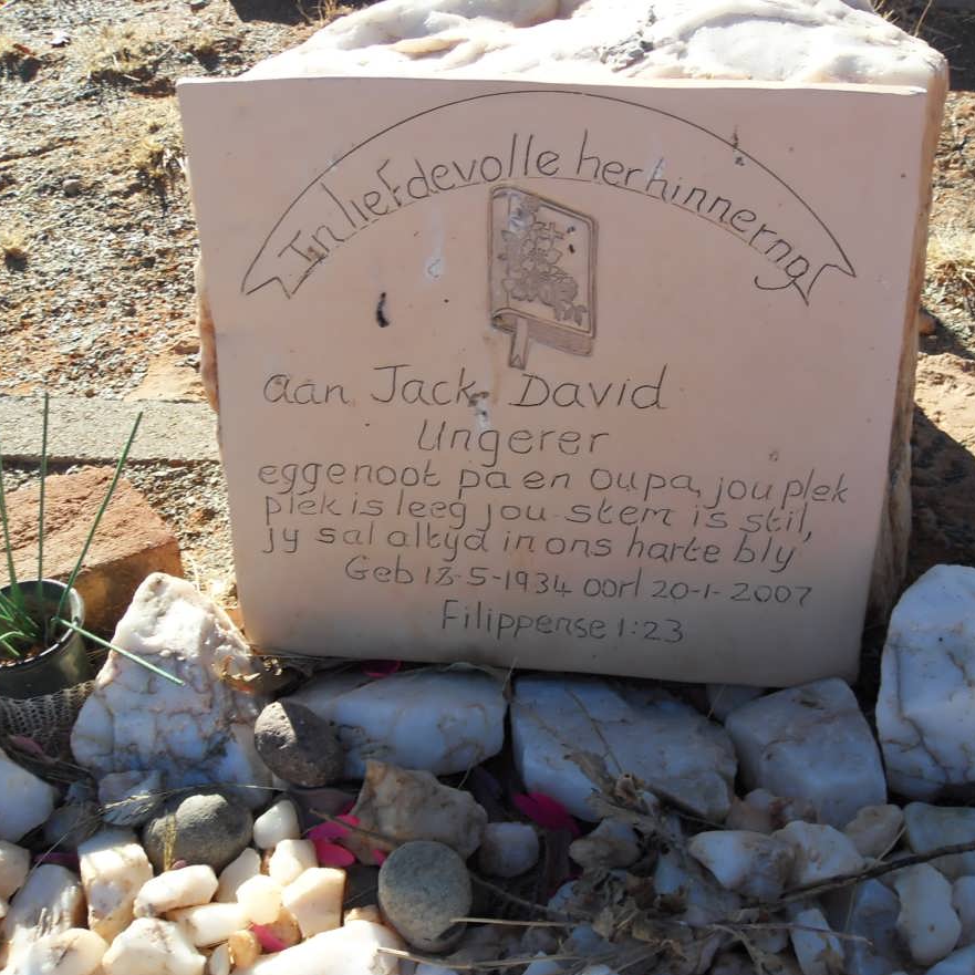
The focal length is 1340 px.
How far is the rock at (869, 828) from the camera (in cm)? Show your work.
Edges: (857, 850), (899, 807)
Real size ≈ 4.4 cm
Apparent size = √((899 − 857)² + (850 − 807)²) = 60 px
Depth = focal length × real size ÷ apparent size = 1340 × 4.4 ÷ 60 = 98.3 cm
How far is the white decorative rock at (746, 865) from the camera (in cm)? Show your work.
Edges: (687, 846), (792, 870)
Real size ≈ 7.9 cm
Apparent size = √((792 − 687)² + (870 − 846)²) = 108 px
Depth = focal length × real size ÷ apparent size = 1340 × 7.9 ÷ 108 = 98.0 cm
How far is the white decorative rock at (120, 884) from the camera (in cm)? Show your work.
Edges: (106, 828), (124, 929)
Real size ≈ 7.1 cm
Apparent size = √((124 − 106)² + (929 − 828)²) = 103 px
Depth = focal length × real size ÷ apparent size = 1340 × 7.1 ÷ 103 = 92.4 cm
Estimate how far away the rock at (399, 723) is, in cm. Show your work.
Edges: (291, 698), (505, 691)
Real size ≈ 17.7 cm
Apparent size = √((505 − 291)² + (698 − 691)²) = 214 px
Depth = focal length × real size ÷ apparent size = 1340 × 17.7 ÷ 214 = 110.8 cm
